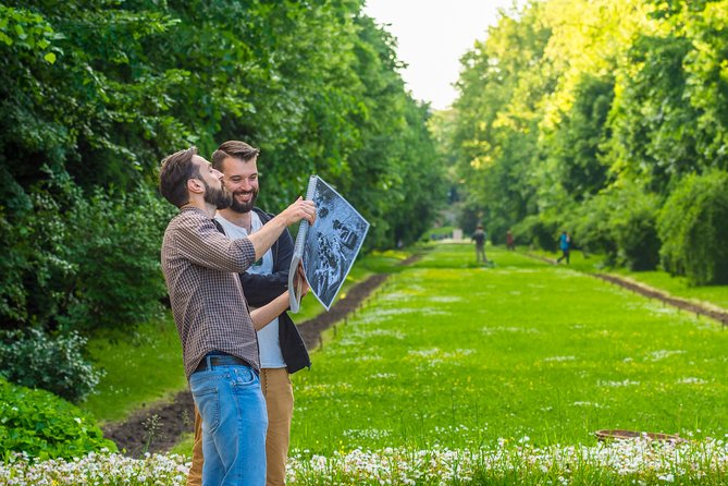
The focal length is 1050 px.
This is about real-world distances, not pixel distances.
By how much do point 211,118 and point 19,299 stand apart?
21.9 feet

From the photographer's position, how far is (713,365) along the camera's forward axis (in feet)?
57.3

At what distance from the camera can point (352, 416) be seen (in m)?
13.0

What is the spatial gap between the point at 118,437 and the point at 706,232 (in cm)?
2598

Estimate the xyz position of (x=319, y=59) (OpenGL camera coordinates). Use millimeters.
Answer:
(-1197, 4919, -28094)

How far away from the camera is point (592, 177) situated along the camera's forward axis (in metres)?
63.0

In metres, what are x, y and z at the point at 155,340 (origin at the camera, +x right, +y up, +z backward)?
(-3.27, -1.52, -16.39)

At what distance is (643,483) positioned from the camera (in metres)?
7.29

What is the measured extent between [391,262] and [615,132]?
25.8 meters

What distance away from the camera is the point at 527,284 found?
43031 mm

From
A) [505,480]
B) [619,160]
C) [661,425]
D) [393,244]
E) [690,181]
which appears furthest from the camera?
[393,244]

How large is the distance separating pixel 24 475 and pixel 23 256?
19.7 feet

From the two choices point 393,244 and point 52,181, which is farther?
point 393,244

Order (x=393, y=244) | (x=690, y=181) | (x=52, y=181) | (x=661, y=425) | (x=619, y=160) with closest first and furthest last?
(x=661, y=425), (x=52, y=181), (x=690, y=181), (x=619, y=160), (x=393, y=244)

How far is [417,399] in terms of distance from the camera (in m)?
14.4

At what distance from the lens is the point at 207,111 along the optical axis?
58.4 feet

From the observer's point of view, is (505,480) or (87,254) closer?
(505,480)

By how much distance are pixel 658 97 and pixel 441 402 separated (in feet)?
85.7

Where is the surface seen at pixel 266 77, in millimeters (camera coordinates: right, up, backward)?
(-1992, 3353, -21297)

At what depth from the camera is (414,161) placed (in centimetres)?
6244

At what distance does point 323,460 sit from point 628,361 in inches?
448

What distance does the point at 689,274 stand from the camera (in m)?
35.6

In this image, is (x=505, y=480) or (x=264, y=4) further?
(x=264, y=4)
